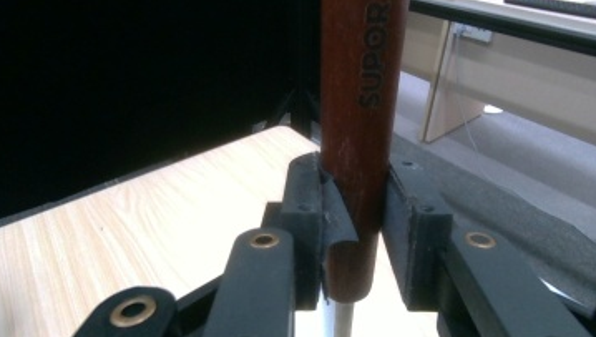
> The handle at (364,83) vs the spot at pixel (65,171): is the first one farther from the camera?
No
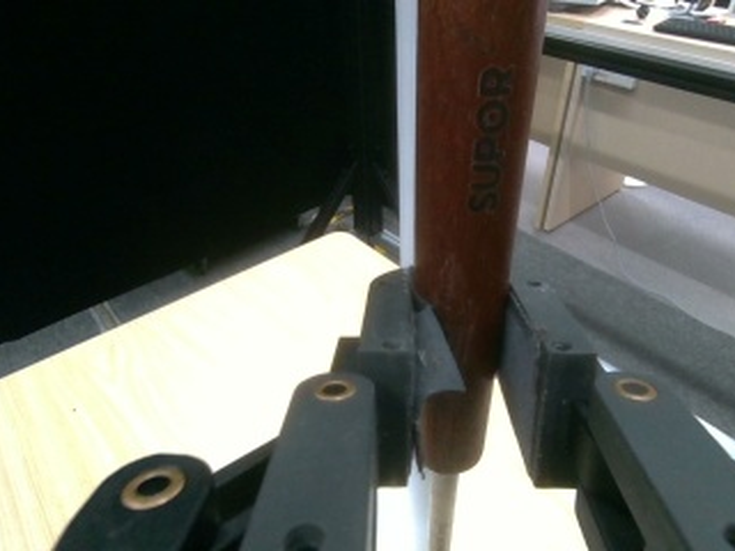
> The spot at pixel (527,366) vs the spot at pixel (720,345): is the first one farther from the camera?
No
